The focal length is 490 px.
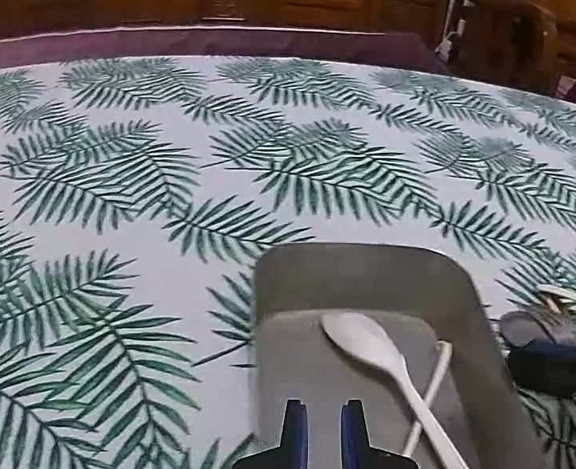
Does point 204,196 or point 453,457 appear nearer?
point 453,457

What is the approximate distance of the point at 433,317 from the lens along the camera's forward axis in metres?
0.29

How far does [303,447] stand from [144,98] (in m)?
0.50

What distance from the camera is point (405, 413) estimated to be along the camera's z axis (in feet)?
0.81

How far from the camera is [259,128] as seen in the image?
490 millimetres

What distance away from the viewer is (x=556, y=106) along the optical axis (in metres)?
0.70

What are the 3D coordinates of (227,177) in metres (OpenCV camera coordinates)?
(-0.051, -0.048, 0.412)

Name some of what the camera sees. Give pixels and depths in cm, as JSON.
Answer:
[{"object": "grey tray", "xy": [351, 267], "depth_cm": 28.1}, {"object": "thin white handle", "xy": [430, 390], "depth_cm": 25.1}, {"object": "white spoon", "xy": [363, 342], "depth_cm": 27.0}]

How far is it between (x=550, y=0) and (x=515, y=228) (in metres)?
1.25

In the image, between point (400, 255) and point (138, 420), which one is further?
point (400, 255)

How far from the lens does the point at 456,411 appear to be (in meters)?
0.25

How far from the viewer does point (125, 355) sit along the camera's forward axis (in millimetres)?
263

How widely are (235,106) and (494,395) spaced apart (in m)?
0.41

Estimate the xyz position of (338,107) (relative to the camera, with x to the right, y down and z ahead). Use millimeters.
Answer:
(56, -148, 551)

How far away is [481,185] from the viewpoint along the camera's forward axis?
452 millimetres

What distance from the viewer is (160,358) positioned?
26.4cm

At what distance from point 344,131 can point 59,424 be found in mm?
386

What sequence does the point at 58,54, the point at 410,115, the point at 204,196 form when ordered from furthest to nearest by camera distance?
1. the point at 58,54
2. the point at 410,115
3. the point at 204,196
